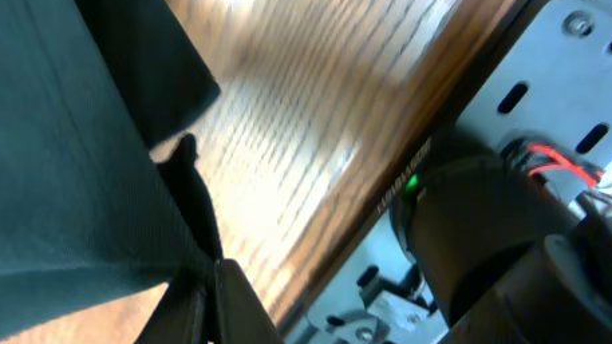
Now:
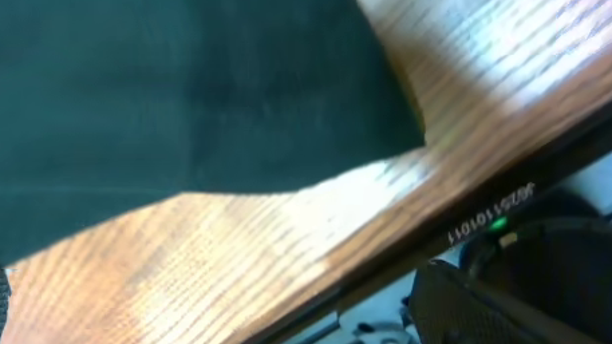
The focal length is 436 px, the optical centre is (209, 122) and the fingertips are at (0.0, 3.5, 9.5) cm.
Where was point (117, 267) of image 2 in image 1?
[103, 312]
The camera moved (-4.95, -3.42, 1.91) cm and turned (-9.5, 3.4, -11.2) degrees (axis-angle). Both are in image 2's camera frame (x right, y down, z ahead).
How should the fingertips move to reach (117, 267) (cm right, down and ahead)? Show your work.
Match in image 1: (103, 312)
Lens distortion: small
Corrected for the turn = (103, 312) rotated by (9.5, -3.4, 11.2) degrees = (54, 209)
Disparity in x = 54 - 117 = -63 px
Pixels from centre = 54 - 209 = -155 px
Depth = (focal length * move right - pixels from centre * move ahead) / disparity = (436 * (-4.95) - (-155) * 1.91) / (-63) = (-2158.2 - (-296.05)) / (-63) = -1862.15 / (-63) = 29.6 cm
Right of the camera = (x - centre x) * depth / focal length = (117 - 209) * 29.6 / 436 = -6.2 cm
Down from the camera = (y - centre y) * depth / focal length = (267 - 122) * 29.6 / 436 = 9.8 cm
Offset = (right, down, depth) - fingertips = (-6.2, 9.8, 29.6) - (0.0, 3.5, 9.5) = (-6.2, 6.3, 20.1) cm
Would the fingertips close on that exact spot? no
